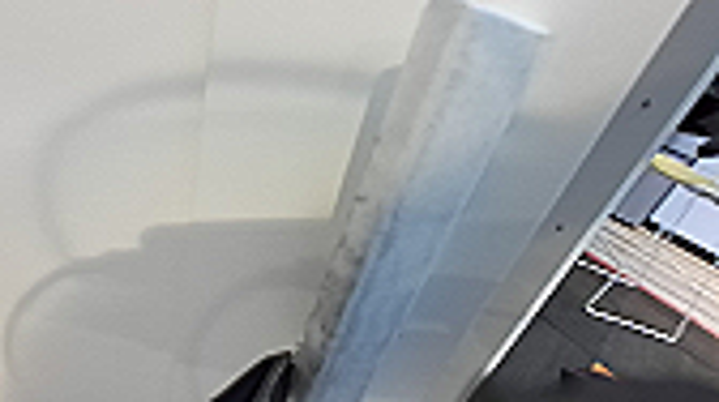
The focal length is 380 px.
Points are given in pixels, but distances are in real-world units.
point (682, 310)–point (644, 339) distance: 0.60 metres
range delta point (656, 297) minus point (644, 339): 0.40 metres
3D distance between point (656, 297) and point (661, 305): 0.08 metres
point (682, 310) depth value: 2.27 metres
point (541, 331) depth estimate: 1.76 metres
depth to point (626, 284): 2.35 metres
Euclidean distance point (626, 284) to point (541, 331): 1.02 metres
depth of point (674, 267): 2.46 metres
